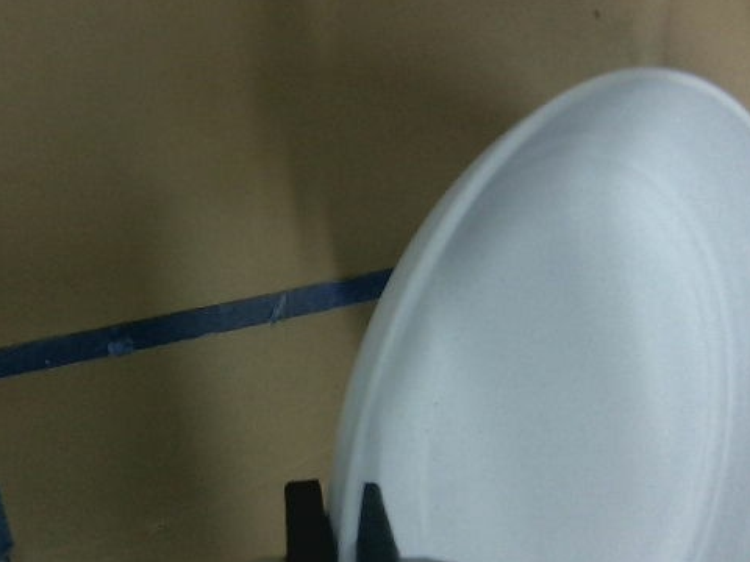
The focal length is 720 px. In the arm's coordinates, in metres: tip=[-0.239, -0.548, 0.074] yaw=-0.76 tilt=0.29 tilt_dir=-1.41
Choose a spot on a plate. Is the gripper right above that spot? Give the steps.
Plate: pixel (557, 411)
Where the gripper would land: (253, 372)
Gap right in the picture ≈ 0.081 m
Gap up in the picture ≈ -0.001 m
Picture right, in the arm's axes = (cos(yaw), sin(yaw)) = (cos(-0.76), sin(-0.76)) = (0.725, -0.689)
Picture up, in the arm's axes = (-sin(yaw), cos(yaw)) = (0.689, 0.725)
Move = gap right · picture right + gap up · picture up = 0.081 · (0.725, -0.689) + (-0.001) · (0.689, 0.725) = (0.058, -0.057) m
Target = tip + move = (-0.239, -0.548) + (0.058, -0.057) = (-0.181, -0.605) m
Length of the move = √(0.058² + (-0.057)²) = 0.081 m
Lined up (within 0.02 m)? 0.081 ≥ 0.02, so no
